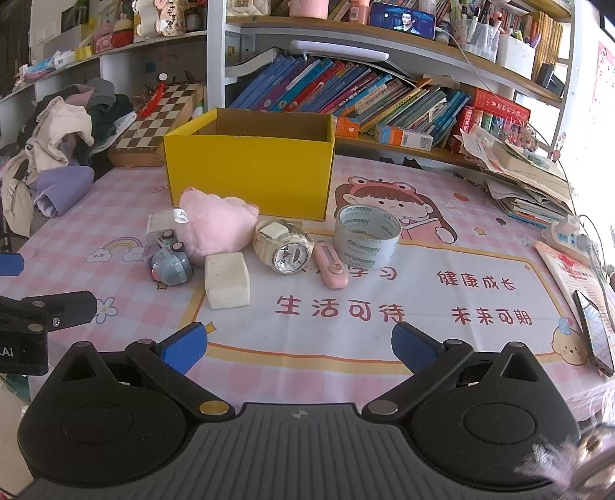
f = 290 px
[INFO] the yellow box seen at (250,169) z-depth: 0.36 metres.
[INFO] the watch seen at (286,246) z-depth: 0.30 metres.
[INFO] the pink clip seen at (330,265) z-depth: 0.31 metres.
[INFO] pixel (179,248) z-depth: 0.28 metres.
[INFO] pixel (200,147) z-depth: 0.35 metres.
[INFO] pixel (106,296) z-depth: 0.27 metres.
